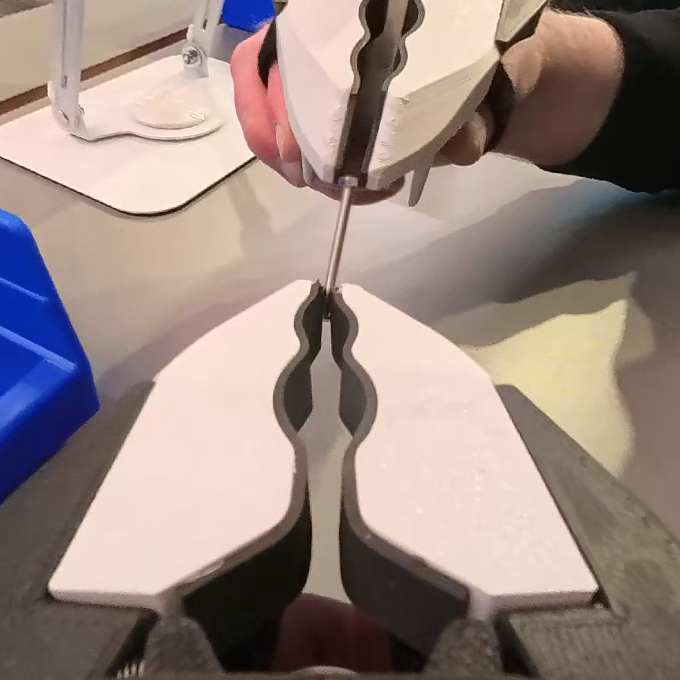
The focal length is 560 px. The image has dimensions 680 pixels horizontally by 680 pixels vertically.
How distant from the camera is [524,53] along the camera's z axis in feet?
0.751

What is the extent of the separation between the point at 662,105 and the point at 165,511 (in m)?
0.352

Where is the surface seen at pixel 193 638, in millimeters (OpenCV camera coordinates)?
(-15, 31, 58)

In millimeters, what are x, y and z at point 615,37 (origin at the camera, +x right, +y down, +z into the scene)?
(147, -163, 300)

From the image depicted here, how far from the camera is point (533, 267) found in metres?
0.339

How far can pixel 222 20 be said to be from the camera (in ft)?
1.917

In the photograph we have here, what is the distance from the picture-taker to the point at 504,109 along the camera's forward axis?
7.54 inches

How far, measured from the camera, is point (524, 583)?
2.57 inches

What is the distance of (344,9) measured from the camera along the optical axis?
0.158 m

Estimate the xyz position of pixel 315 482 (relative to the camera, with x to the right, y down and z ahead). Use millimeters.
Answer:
(-10, 57, 227)

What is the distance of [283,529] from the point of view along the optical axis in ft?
0.230

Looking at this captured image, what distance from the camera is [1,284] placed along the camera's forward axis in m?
0.181

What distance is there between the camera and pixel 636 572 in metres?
0.067
